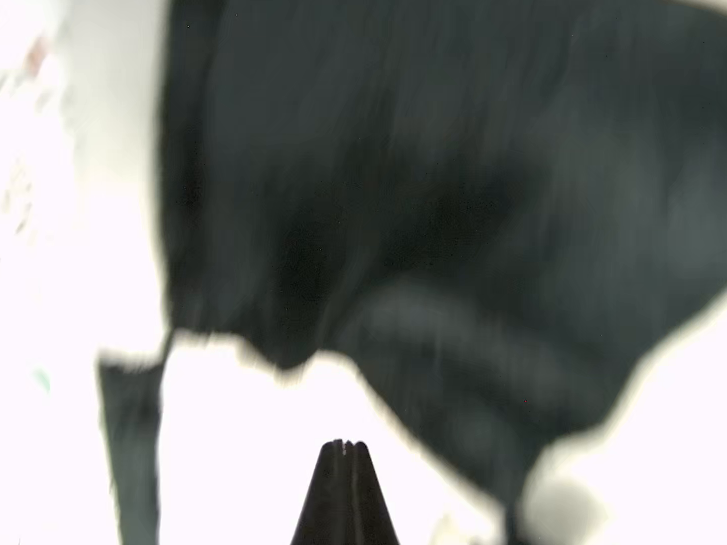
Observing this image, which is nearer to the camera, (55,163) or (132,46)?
(132,46)

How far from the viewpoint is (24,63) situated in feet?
0.444

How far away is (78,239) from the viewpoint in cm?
14.2

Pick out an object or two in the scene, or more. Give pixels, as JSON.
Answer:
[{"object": "black square", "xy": [455, 182]}]

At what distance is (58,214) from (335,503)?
0.518ft

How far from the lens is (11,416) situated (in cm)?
17.6

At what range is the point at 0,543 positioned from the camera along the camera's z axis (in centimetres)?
20.9

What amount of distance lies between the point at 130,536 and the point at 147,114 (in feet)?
0.705

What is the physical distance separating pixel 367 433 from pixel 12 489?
22.0cm

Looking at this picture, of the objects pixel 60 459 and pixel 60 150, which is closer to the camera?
pixel 60 150

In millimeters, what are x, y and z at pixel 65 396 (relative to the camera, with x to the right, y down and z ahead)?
(-153, 59, 167)

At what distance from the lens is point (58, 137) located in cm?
14.0

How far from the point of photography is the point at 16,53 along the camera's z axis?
13.5cm

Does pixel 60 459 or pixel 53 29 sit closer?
pixel 53 29

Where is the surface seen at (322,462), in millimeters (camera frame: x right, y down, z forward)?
(-10, 44, 84)

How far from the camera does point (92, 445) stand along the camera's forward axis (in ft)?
0.573

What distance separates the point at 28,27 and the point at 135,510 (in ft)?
0.730

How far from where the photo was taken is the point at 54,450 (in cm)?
17.9
